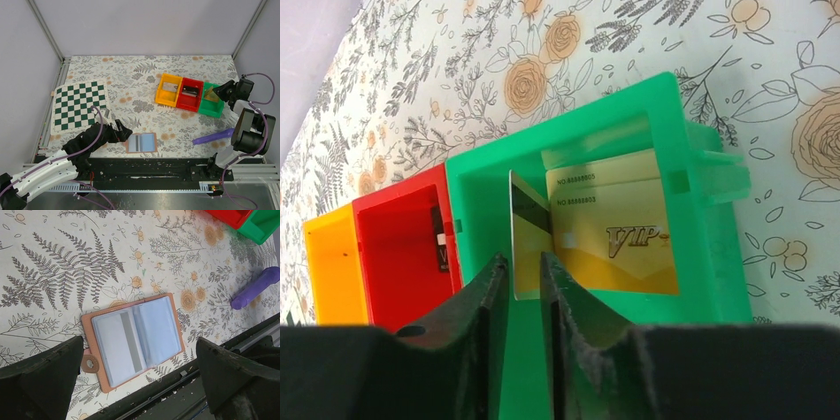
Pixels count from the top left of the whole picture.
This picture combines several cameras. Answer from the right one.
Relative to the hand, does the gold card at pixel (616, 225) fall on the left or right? Looks like right.
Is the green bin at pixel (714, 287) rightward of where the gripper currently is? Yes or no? yes
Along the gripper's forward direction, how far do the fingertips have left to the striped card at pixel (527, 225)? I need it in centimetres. Roughly 3.0 cm.
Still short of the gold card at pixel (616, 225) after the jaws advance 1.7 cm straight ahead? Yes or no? yes
